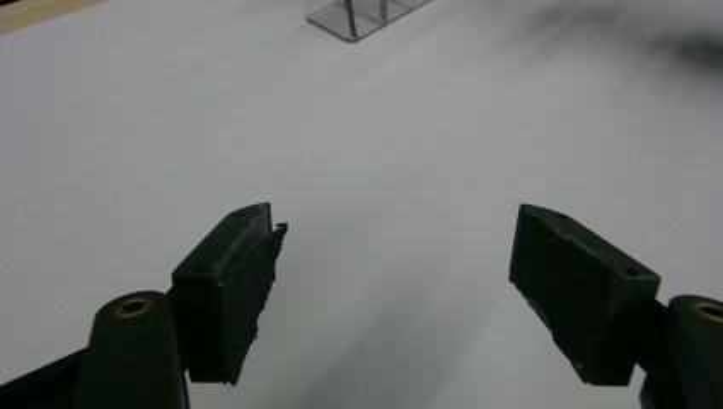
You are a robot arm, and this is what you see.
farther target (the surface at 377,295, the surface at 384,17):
surface at 384,17
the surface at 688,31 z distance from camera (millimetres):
358
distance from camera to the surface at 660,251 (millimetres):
208
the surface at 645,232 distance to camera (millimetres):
216
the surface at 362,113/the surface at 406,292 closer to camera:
surface at 406,292
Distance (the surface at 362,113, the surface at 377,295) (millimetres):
133
